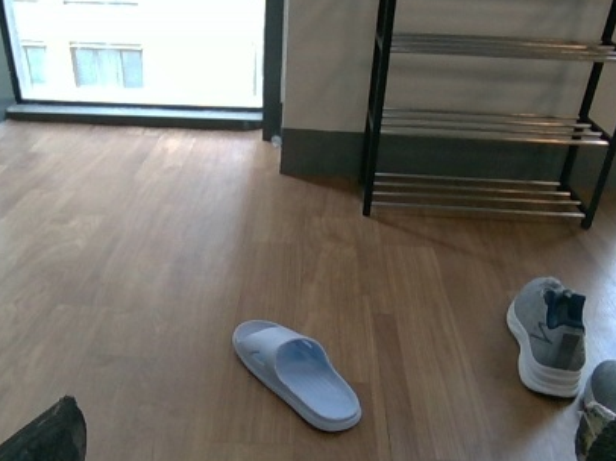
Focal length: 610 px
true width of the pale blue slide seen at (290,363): 9 cm.
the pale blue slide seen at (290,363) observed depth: 82 cm.
